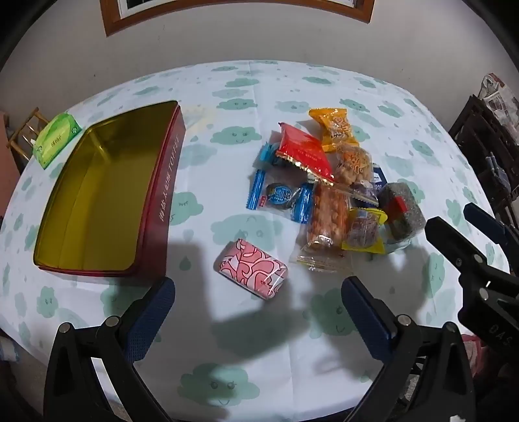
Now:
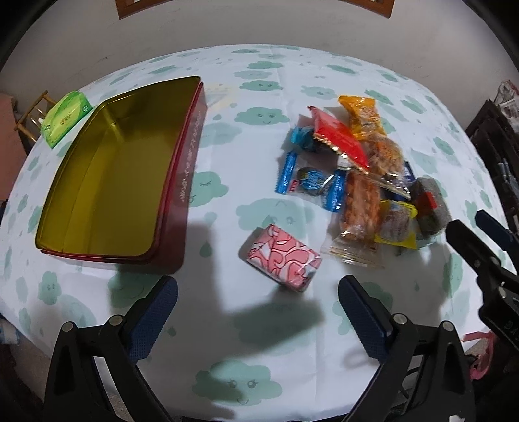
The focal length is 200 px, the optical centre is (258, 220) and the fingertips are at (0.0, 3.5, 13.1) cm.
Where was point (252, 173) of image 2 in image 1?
[225, 192]
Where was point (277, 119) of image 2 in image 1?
[250, 138]
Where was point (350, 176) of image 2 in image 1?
[317, 188]
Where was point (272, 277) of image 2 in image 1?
[243, 286]
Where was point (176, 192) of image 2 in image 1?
[156, 211]
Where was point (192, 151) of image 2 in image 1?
[170, 173]
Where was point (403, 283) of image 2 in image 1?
[376, 287]
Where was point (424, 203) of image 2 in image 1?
[394, 208]
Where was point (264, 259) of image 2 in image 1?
[233, 270]
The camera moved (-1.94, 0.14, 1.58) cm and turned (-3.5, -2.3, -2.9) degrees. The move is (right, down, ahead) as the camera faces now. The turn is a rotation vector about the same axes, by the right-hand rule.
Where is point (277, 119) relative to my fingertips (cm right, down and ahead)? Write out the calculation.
Match in image 1: (250, 138)
Lens distortion: too large to triangulate
Estimated depth ≈ 23.3 cm
Right of the camera ≈ 2.5 cm
Down from the camera ≈ -12.9 cm
From the fingertips = (right, down, depth) − fingertips = (2.5, -12.9, 23.3) − (0.0, 3.5, 13.1) = (2.5, -16.4, 10.2) cm
Between the fingers? no
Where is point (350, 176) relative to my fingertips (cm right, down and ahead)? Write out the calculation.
Match in image 1: (317, 188)
Lens distortion: too large to triangulate
Estimated depth ≈ 17.8 cm
Right of the camera ≈ 9.0 cm
Down from the camera ≈ -4.4 cm
From the fingertips = (right, down, depth) − fingertips = (9.0, -4.4, 17.8) − (0.0, 3.5, 13.1) = (9.0, -7.9, 4.7) cm
Between the fingers? no
